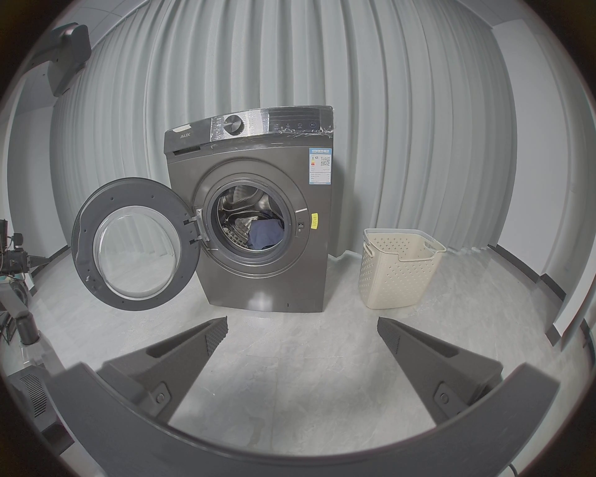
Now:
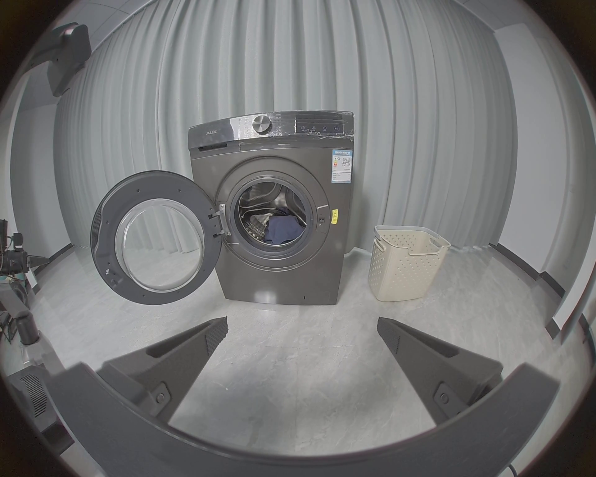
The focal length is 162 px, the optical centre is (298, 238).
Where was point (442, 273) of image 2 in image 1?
[438, 277]
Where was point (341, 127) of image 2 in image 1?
[318, 123]
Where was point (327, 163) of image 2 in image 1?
[303, 163]
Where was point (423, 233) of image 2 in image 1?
[417, 236]
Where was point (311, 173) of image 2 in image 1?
[287, 174]
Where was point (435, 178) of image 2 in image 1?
[431, 177]
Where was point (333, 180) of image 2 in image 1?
[311, 181]
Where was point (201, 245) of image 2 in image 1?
[175, 252]
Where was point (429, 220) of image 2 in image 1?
[425, 221]
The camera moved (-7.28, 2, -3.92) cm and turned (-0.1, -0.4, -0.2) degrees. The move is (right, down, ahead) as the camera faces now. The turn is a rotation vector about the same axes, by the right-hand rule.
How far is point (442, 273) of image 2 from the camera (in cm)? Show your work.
Match in image 1: (438, 277)
Lens distortion: too large to triangulate
Depth by eye ≈ 94.8 cm
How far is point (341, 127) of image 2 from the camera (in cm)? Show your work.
Match in image 1: (318, 123)
Lens distortion: too large to triangulate
Depth by eye ≈ 44.0 cm
